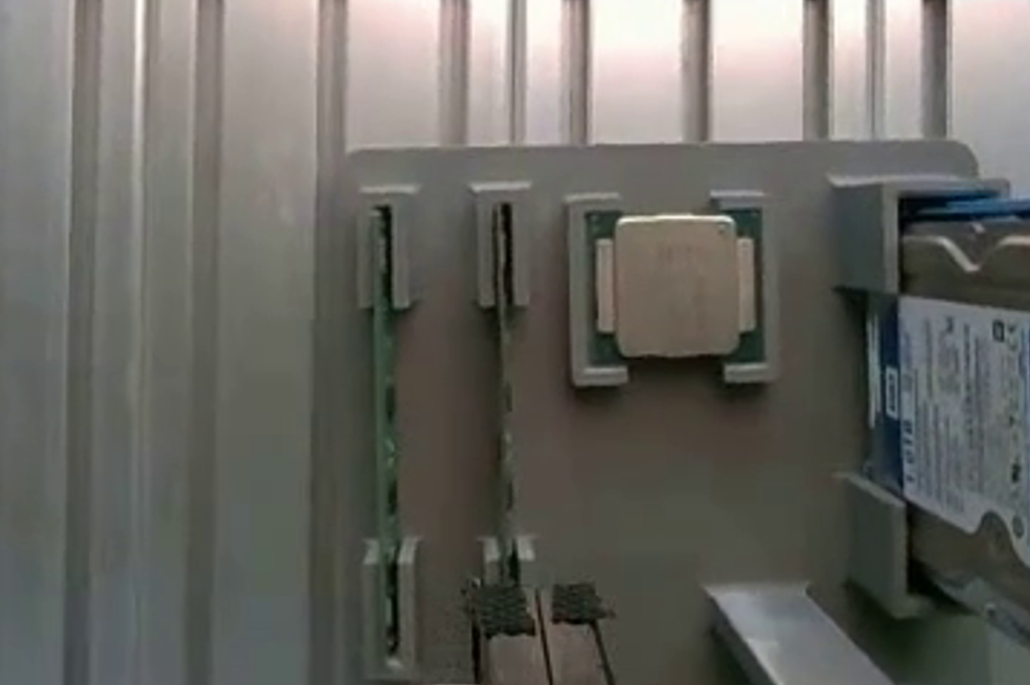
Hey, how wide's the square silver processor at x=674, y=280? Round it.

5 cm

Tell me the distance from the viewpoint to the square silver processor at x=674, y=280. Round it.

35 cm

